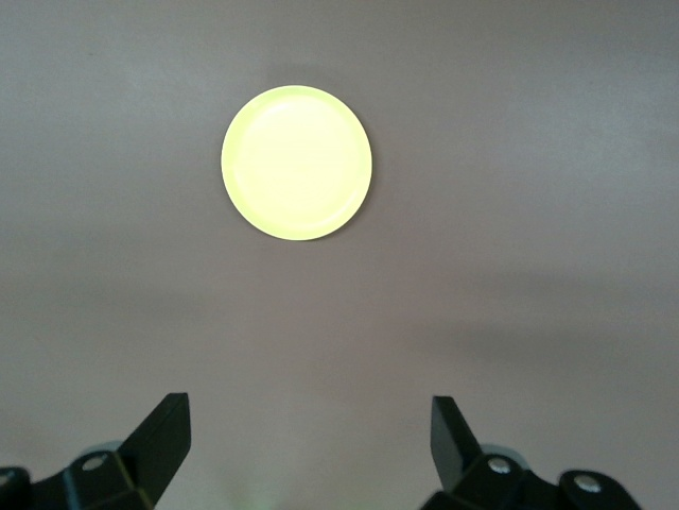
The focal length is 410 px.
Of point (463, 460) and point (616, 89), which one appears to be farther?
point (616, 89)

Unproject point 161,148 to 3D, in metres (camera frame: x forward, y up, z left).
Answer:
(0.520, 0.138, 0.230)

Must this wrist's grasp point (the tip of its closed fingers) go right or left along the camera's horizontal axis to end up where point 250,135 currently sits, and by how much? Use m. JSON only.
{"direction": "left", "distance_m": 0.101}

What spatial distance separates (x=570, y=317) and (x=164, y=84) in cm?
59.8

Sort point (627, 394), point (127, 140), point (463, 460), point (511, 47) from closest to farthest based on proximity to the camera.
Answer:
point (463, 460) < point (511, 47) < point (127, 140) < point (627, 394)

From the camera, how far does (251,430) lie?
59.8 cm

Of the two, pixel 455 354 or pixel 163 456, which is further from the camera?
pixel 455 354

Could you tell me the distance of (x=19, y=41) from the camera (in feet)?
1.644

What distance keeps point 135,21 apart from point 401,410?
0.608 m

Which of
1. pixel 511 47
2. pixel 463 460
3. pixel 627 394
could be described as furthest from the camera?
pixel 627 394

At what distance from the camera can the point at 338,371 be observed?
1.874 ft

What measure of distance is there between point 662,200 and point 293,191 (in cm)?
45.7

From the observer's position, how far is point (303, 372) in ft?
1.885

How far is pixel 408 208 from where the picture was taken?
52.0 cm

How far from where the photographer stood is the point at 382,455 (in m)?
0.596

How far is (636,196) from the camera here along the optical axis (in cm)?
50.3

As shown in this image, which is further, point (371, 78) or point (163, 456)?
point (371, 78)

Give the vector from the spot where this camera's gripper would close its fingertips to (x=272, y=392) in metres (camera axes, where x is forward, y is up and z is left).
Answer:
(0.420, -0.134, 0.089)

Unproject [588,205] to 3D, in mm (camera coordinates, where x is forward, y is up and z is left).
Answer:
(508, 64, -307)

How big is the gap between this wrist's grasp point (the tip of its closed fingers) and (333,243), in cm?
37.8

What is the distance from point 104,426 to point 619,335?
74.3 cm

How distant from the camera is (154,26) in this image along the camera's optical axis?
49.0 cm

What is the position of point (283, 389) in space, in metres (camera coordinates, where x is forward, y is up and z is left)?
(0.581, -0.188, 0.083)

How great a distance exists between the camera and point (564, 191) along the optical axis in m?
0.506

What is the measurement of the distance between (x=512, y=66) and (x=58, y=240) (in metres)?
0.623

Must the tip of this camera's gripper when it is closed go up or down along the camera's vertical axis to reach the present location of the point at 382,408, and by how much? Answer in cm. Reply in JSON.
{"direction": "down", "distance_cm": 15.5}

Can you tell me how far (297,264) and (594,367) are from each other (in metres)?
0.425
